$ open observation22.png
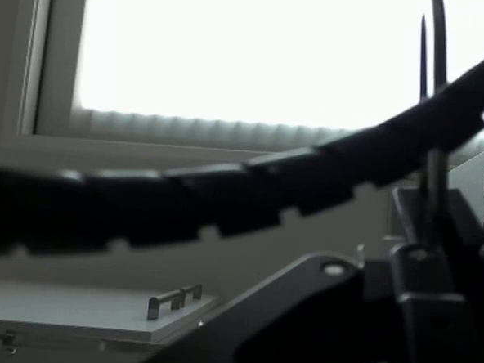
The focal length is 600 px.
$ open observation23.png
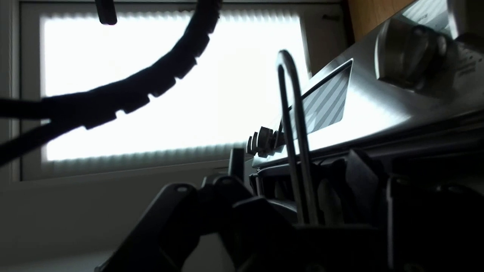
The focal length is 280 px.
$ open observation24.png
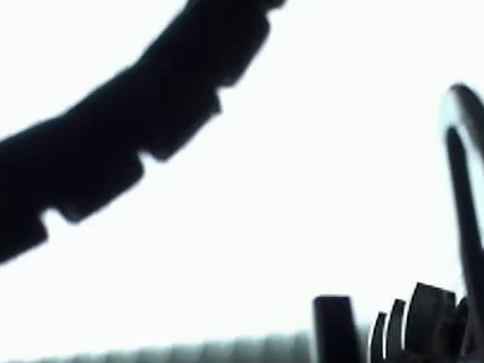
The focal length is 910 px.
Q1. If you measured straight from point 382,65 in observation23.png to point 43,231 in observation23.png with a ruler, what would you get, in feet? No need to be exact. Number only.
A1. 5

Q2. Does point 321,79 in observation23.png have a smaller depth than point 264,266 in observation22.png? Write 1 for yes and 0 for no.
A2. 1

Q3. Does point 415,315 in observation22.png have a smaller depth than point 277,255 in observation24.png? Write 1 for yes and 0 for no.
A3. 1

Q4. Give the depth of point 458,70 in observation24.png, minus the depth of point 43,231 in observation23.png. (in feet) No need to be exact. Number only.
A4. 2

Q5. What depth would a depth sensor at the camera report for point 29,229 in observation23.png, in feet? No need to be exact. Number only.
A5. 4

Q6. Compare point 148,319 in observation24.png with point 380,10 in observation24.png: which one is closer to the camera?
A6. point 148,319 in observation24.png

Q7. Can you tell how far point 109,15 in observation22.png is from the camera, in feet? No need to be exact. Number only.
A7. 6

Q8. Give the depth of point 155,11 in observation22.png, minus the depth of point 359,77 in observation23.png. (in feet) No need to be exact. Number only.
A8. 5

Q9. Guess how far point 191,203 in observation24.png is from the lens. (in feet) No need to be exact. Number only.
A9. 6

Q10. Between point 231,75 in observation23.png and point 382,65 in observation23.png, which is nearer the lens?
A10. point 382,65 in observation23.png

